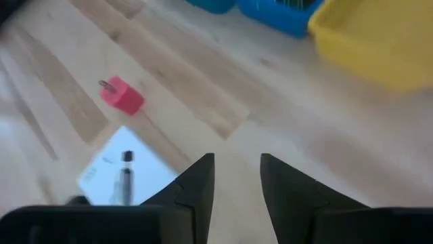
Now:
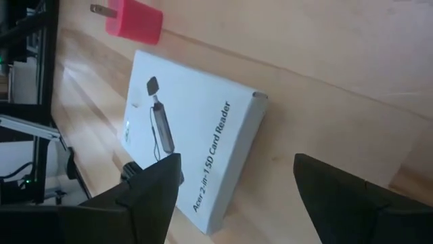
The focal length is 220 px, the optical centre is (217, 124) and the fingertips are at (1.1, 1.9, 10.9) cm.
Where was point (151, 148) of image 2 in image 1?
[108, 196]
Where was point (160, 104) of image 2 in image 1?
[131, 170]
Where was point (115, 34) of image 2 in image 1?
[110, 104]
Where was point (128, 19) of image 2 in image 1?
[124, 98]
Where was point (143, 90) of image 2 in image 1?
[119, 154]
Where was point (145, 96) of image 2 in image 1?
[118, 159]
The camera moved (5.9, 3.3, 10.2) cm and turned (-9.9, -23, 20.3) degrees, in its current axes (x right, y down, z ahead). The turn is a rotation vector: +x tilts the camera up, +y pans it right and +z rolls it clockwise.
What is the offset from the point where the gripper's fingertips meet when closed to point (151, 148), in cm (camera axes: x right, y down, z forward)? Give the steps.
Same point in image 1: (108, 196)
Lens distortion: small
Without the rotation = (108, 196) rotated by (9.9, 23, -20.3) degrees = (226, 166)
Shift in x = 226 − 151 = 75 px
Pixels from centre = 226 − 217 = 9 px
Depth = (focal length × move right − pixels from centre × move ahead) / shift = (220 × 5.9 − 9 × 10.2) / 75 = (1298 − 91.8) / 75 = 1206.2 / 75 = 16.1 cm
Right of the camera = (x − centre x) × depth / focal length = (151 − 217) × 16.1 / 220 = -4.8 cm
Down from the camera = (y − centre y) × depth / focal length = (148 − 124) × 16.1 / 220 = 1.8 cm
Offset = (right, down, depth) − fingertips = (-4.8, 1.8, 16.1) − (1.1, 1.9, 10.9) = (-5.9, -0.1, 5.2) cm
Would closing now pinch that exact spot? no
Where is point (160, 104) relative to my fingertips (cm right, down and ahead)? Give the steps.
Same point in image 1: (131, 170)
Lens distortion: small
Without the rotation = (131, 170) rotated by (9.9, 23, -20.3) degrees = (236, 140)
Shift in x = 236 − 160 = 76 px
Pixels from centre = 236 − 217 = 19 px
Depth = (focal length × move right − pixels from centre × move ahead) / shift = (220 × 5.9 − 19 × 10.2) / 76 = (1298 − 193.8) / 76 = 1104.2 / 76 = 14.5 cm
Right of the camera = (x − centre x) × depth / focal length = (160 − 217) × 14.5 / 220 = -3.8 cm
Down from the camera = (y − centre y) × depth / focal length = (104 − 124) × 14.5 / 220 = -1.3 cm
Offset = (right, down, depth) − fingertips = (-3.8, -1.3, 14.5) − (1.1, 1.9, 10.9) = (-4.9, -3.2, 3.6) cm
Would closing now pinch that exact spot? no
